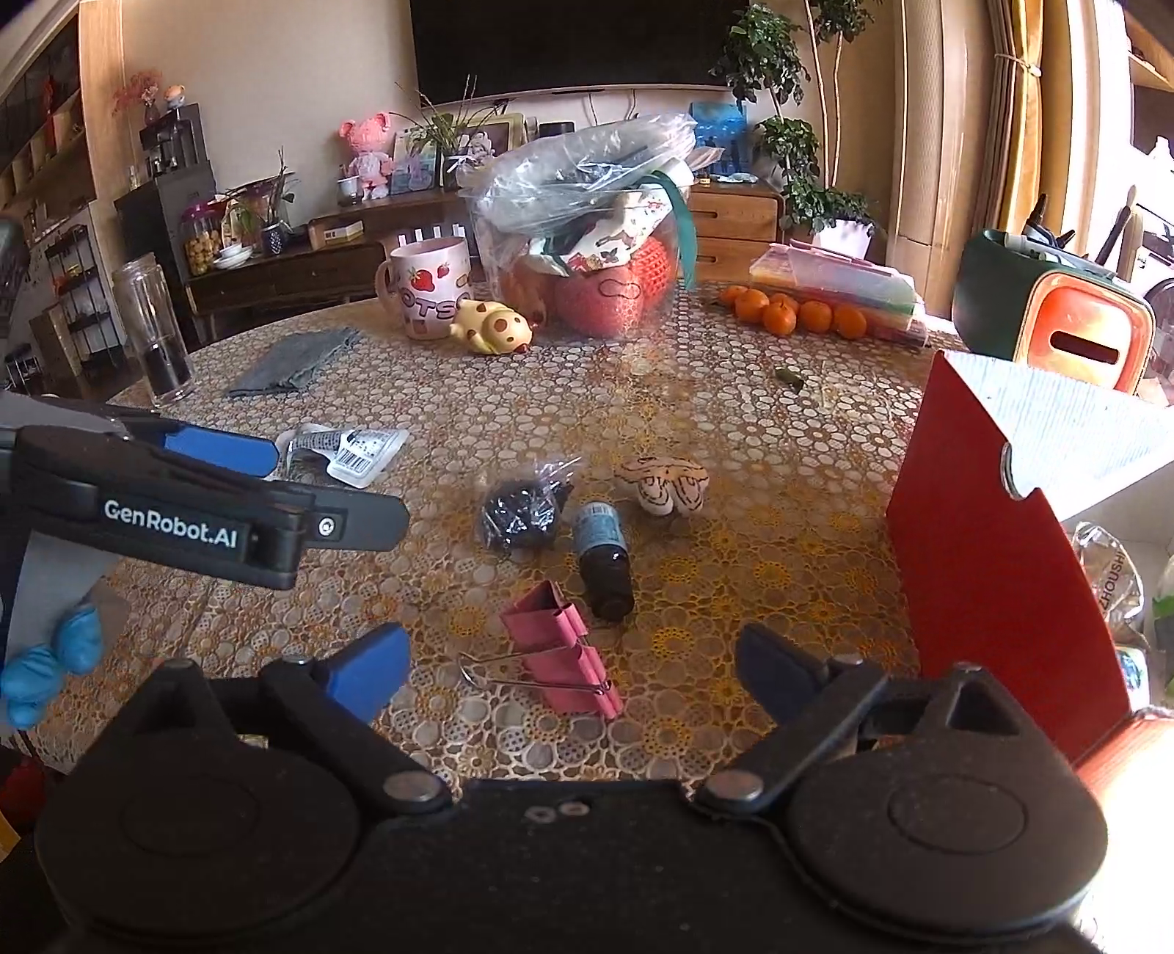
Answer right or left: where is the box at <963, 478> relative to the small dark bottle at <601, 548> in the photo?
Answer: right
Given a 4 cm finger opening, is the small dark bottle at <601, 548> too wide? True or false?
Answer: false
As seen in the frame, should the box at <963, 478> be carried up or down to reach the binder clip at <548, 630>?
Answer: down
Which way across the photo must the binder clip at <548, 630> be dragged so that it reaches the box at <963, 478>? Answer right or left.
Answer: right
